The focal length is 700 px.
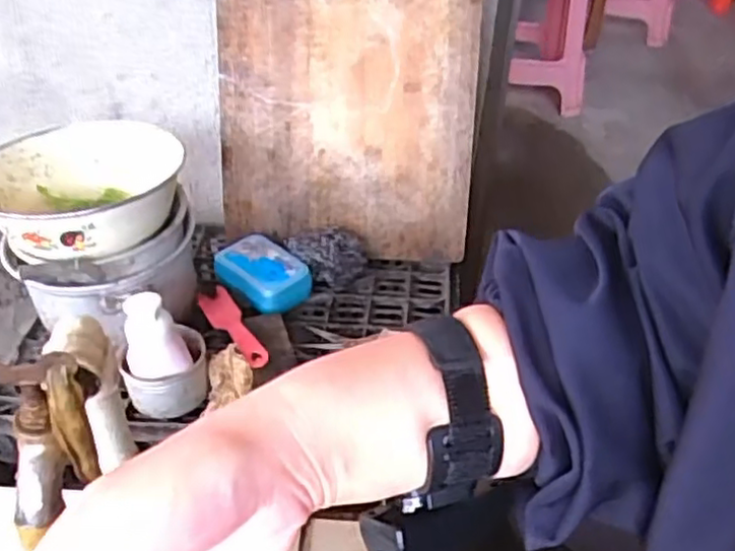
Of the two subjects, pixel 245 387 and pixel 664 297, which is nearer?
pixel 664 297

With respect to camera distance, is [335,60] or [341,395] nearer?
[341,395]

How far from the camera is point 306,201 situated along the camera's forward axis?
890 millimetres

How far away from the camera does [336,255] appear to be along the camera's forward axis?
0.846m

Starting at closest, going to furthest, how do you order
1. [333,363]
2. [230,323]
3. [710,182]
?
[710,182] → [333,363] → [230,323]

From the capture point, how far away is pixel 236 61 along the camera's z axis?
84.4cm

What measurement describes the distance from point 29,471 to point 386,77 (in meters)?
0.639

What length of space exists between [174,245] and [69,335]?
0.371 metres

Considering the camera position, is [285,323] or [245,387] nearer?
[245,387]

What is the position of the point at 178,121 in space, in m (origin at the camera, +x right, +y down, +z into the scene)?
(-0.260, -0.213, 0.984)

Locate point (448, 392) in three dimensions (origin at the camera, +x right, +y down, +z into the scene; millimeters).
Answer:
(33, 48, 282)

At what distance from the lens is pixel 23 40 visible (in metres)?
0.918

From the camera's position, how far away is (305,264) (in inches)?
32.70

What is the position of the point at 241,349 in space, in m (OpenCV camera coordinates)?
(-0.126, 0.075, 0.708)

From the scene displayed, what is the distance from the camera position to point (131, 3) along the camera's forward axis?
877 mm

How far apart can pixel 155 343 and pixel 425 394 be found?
0.448 metres

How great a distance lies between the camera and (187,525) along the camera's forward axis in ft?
0.758

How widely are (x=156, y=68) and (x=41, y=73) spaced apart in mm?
153

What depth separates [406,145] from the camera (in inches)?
33.53

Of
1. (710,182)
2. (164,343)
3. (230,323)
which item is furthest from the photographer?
(230,323)

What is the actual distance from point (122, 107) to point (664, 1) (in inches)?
82.86

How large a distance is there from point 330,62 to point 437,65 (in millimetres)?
126

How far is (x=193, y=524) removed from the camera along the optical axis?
9.13 inches
